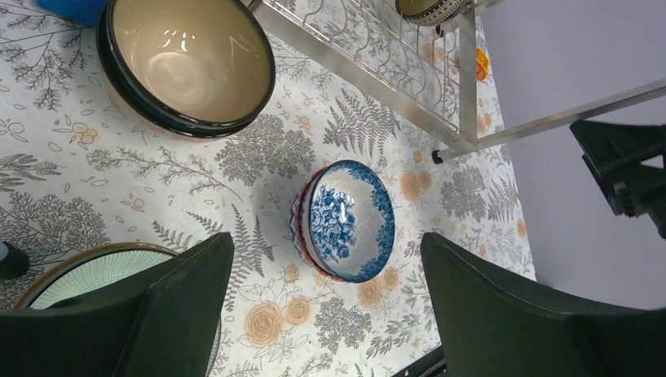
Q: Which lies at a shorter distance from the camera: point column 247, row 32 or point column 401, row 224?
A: Point column 247, row 32
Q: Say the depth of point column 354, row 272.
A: 0.346 metres
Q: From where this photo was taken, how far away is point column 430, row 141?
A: 0.573 metres
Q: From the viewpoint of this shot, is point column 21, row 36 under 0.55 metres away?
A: Yes
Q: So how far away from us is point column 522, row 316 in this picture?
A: 0.072 metres
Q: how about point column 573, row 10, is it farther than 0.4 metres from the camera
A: Yes
